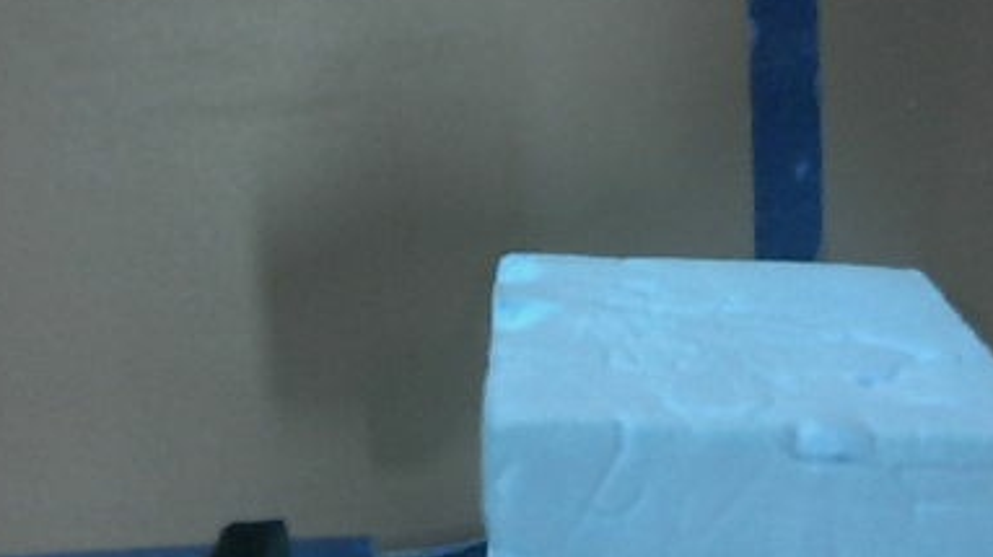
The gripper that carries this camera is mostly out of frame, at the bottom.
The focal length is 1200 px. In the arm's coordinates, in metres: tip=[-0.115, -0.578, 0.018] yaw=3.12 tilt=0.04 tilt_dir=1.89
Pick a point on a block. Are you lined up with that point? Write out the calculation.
Block: at (771, 496)
Where the gripper would land: (647, 541)
Error right in the picture ≈ 0.009 m
Error up in the picture ≈ 0.024 m
Picture right, in the arm's axes = (cos(yaw), sin(yaw)) = (cos(3.12), sin(3.12)) = (-1.000, 0.022)
Picture up, in the arm's axes = (-sin(yaw), cos(yaw)) = (-0.022, -1.000)
Move = error right · picture right + error up · picture up = 0.009 · (-1.000, 0.022) + 0.024 · (-0.022, -1.000) = (-0.010, -0.024) m
New position = tip + move = (-0.115, -0.578) + (-0.010, -0.024) = (-0.125, -0.602) m
Length of the move = √((-0.010)² + (-0.024)²) = 0.026 m
Lined up (within 0.02 m)? 0.026 ≥ 0.02, so no
